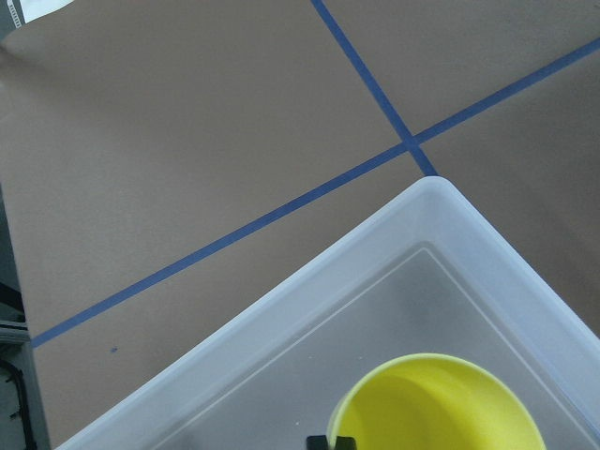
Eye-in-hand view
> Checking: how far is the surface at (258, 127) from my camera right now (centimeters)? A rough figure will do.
43
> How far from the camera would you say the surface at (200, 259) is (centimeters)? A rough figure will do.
40
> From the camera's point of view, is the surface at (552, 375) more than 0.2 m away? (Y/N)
Y
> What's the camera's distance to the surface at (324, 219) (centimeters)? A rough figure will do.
38
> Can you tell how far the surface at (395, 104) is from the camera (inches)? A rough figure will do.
16
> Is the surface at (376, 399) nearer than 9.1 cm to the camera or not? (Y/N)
N
